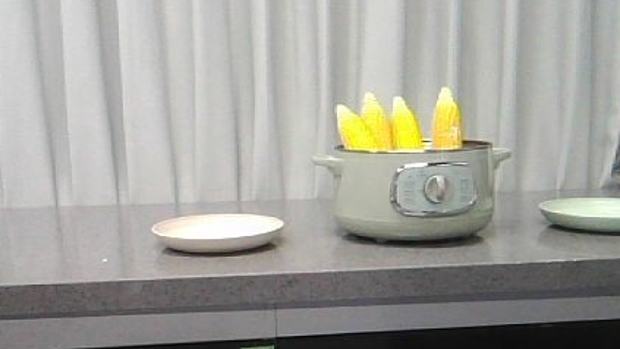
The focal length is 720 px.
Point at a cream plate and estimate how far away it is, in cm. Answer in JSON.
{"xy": [242, 235], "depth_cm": 108.3}
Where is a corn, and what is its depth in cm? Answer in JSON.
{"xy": [447, 122], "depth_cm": 111.8}
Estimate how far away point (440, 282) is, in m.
0.913
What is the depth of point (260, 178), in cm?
148.2
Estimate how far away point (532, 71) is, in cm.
149.9
